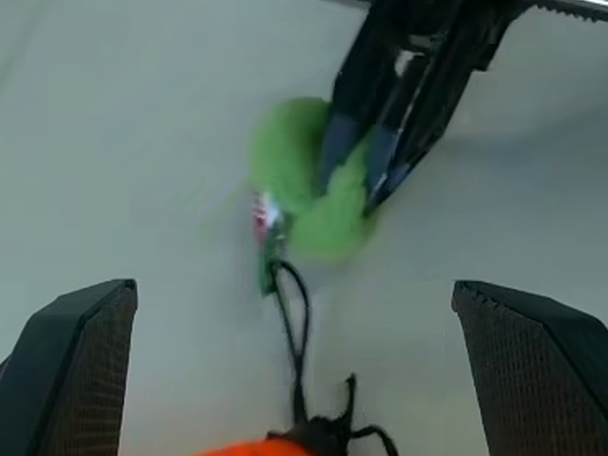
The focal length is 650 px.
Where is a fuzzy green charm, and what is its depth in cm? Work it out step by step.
Pixel: (327, 226)
Opposite edges: (255, 188), (367, 173)
Size in pixels = sqrt((367 - 255)^2 + (188 - 173)^2) = 113 px
Actual size ≈ 4.0 cm
Depth = focal length * actual size / size in pixels = 650 * 4.0 / 113 = 23.0 cm
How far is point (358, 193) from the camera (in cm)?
22.3
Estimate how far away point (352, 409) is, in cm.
18.9
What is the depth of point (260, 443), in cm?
18.7
